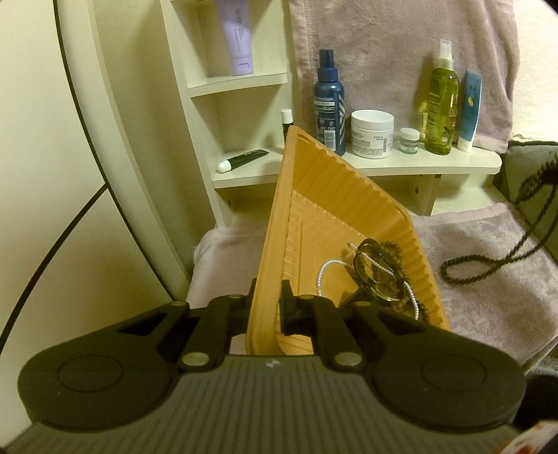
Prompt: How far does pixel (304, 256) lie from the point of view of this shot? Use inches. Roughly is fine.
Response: 10 in or so.

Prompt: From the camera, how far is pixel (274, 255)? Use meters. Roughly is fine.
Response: 0.13 m, roughly.

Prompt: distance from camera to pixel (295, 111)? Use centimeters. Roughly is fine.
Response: Around 36 cm.

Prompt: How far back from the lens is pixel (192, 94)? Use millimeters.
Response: Maybe 265 mm.

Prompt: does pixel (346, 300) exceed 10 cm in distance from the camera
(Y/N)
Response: Y.

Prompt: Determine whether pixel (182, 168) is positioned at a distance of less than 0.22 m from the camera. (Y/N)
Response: N.

